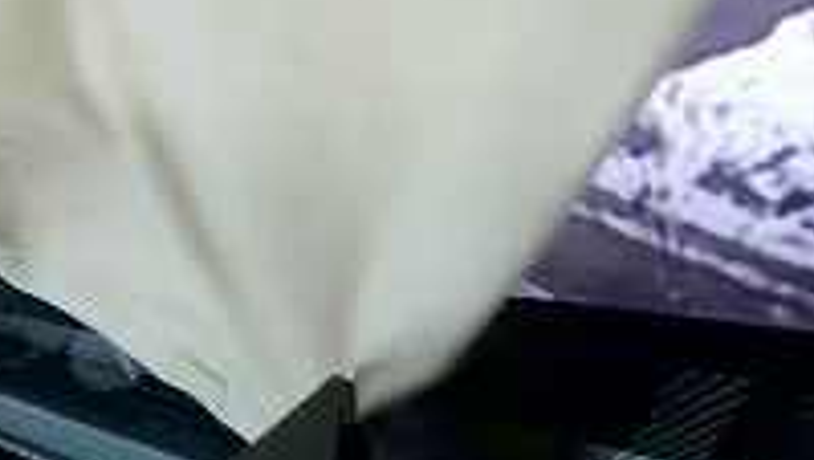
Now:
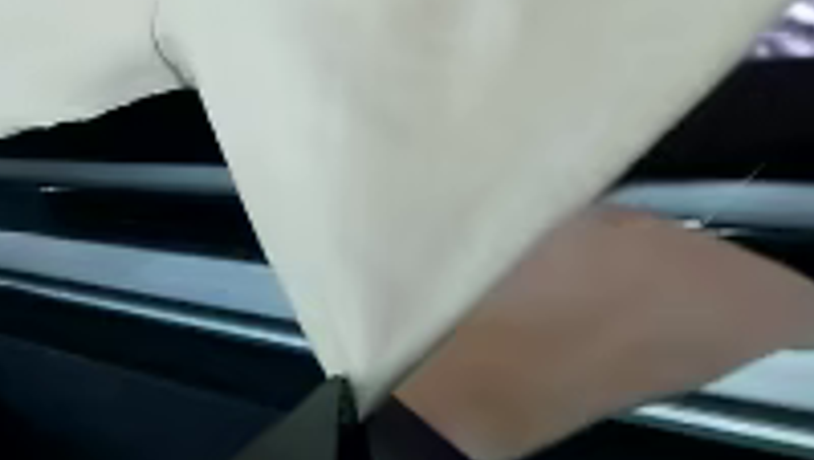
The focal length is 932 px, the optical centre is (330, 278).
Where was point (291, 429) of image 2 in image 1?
on the gripper
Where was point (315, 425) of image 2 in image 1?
on the gripper
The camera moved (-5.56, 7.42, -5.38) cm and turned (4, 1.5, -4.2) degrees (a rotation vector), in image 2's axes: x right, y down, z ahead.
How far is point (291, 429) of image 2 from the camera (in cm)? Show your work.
In image 1: it moves with the camera, so can't triangulate
Depth by eye ≈ 13.9 cm
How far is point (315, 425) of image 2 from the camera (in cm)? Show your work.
In image 1: it moves with the camera, so can't triangulate
Depth by eye ≈ 14.1 cm
